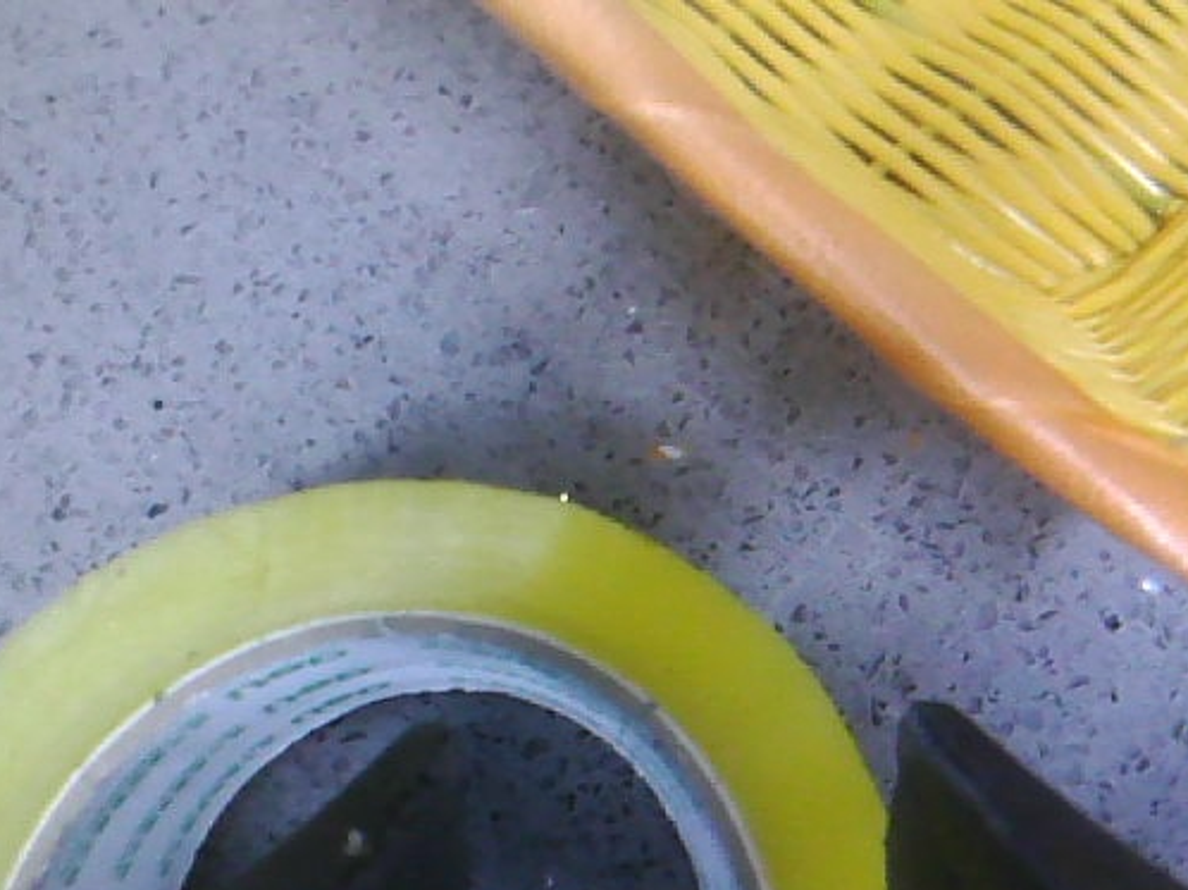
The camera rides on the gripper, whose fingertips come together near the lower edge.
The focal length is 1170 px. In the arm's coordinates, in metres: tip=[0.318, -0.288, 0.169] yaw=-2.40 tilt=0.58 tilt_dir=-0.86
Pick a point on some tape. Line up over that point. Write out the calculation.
Tape: pixel (77, 774)
Where the gripper would land: (652, 839)
Gap right in the image ≈ -0.060 m
Gap up in the image ≈ 0.007 m
Image right, in the arm's axes = (cos(yaw), sin(yaw)) = (cos(-2.40), sin(-2.40)) = (-0.737, -0.675)
Image up, in the arm's axes = (-sin(yaw), cos(yaw)) = (0.675, -0.737)
Move = gap right · image right + gap up · image up = -0.060 · (-0.737, -0.675) + 0.007 · (0.675, -0.737) = (0.049, 0.035) m
Goal = tip + move = (0.318, -0.288) + (0.049, 0.035) = (0.367, -0.253) m
Distance to move = √(0.049² + 0.035²) = 0.060 m
Already lined up (within 0.02 m)? 0.060 ≥ 0.02, so no
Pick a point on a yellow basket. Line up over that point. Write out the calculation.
Yellow basket: pixel (1115, 220)
Where the gripper would land: (652, 839)
Gap right in the image ≈ 0.066 m
Gap up in the image ≈ 0.093 m
Image right, in the arm's axes = (cos(yaw), sin(yaw)) = (cos(-2.40), sin(-2.40)) = (-0.737, -0.675)
Image up, in the arm's axes = (-sin(yaw), cos(yaw)) = (0.675, -0.737)
Move = gap right · image right + gap up · image up = 0.066 · (-0.737, -0.675) + 0.093 · (0.675, -0.737) = (0.014, -0.113) m
Goal = tip + move = (0.318, -0.288) + (0.014, -0.113) = (0.332, -0.401) m
Distance to move = √(0.014² + (-0.113)²) = 0.114 m
Already lined up (within 0.02 m)? 0.114 ≥ 0.02, so no
